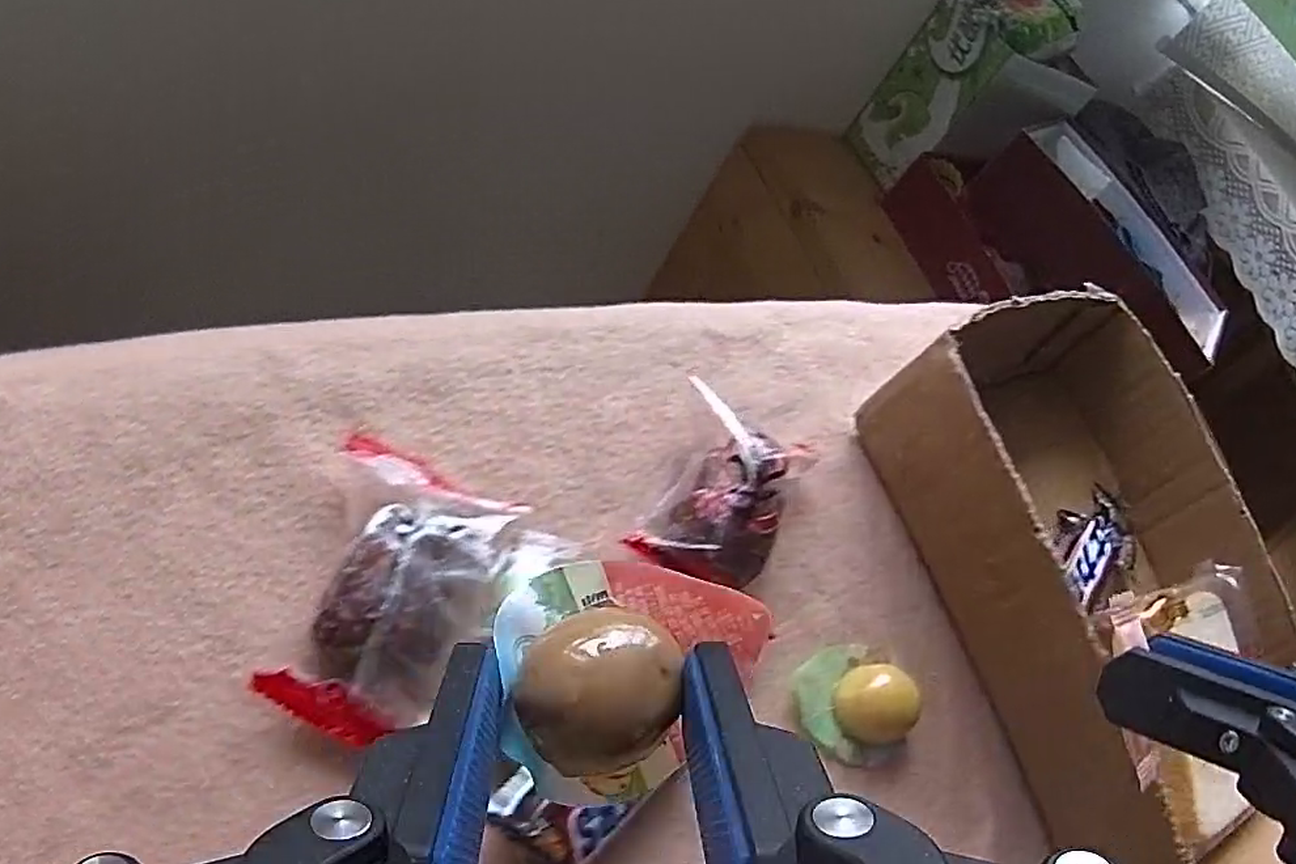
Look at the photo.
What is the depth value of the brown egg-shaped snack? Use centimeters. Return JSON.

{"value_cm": 11.3}

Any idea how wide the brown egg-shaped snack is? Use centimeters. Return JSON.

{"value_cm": 2.6}

